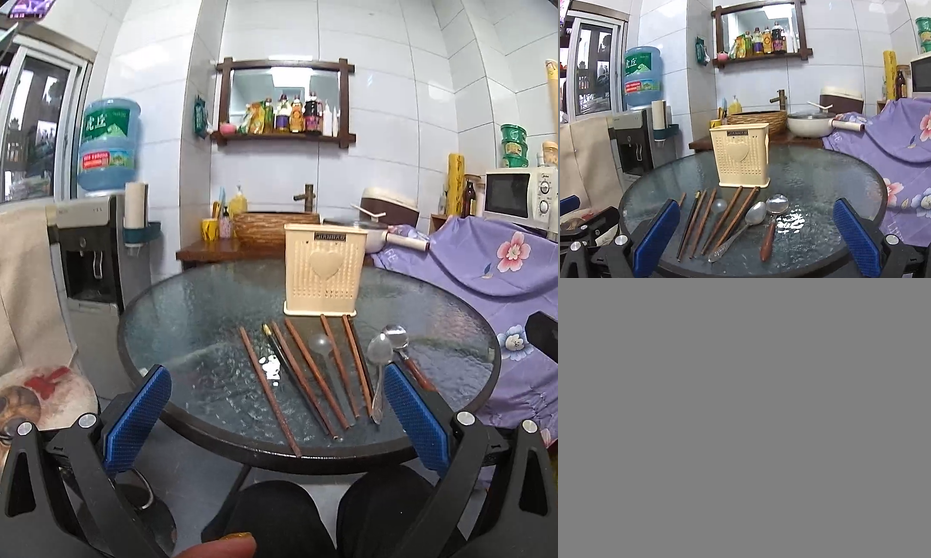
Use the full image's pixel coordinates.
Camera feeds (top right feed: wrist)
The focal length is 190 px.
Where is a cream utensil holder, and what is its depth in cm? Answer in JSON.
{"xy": [742, 157], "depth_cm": 46.5}
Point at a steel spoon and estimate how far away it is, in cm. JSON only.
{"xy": [753, 217], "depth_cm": 33.0}
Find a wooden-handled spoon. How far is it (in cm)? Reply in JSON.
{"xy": [771, 229], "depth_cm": 29.1}
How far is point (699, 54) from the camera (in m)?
1.17
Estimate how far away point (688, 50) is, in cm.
107.9
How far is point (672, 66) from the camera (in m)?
1.11
